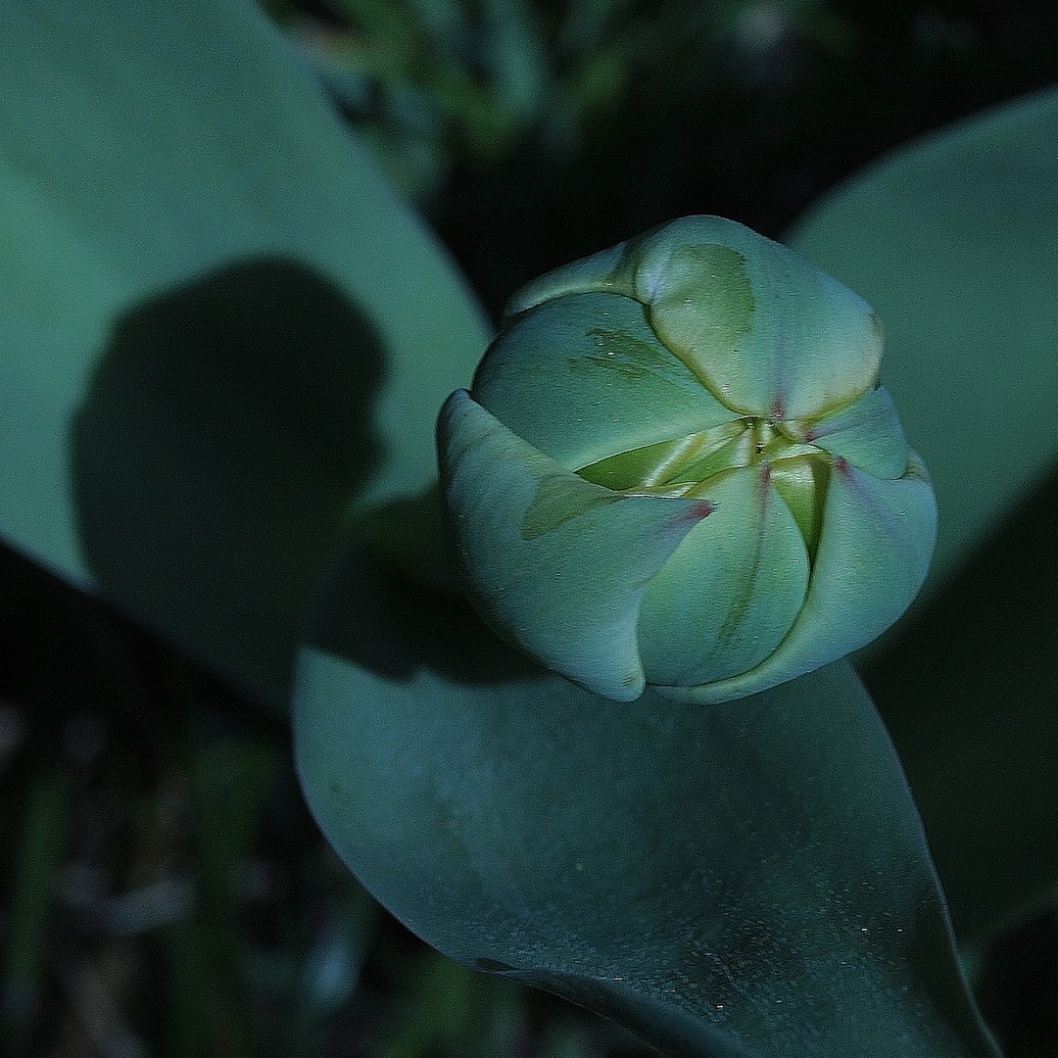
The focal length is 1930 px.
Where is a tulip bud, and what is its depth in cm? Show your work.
Position in the image: (686, 470)
Edge pixels: (476, 374), (924, 574)
Size in the image = sqrt((924 - 476)^2 + (574 - 374)^2) = 491 px
Physical size: about 3.2 cm
Depth = focal length * physical size / size in the image = 1930 * 3.2 / 491 = 12.6 cm
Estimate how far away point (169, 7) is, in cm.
16.5
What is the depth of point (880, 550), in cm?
12.6
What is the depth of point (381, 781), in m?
0.151
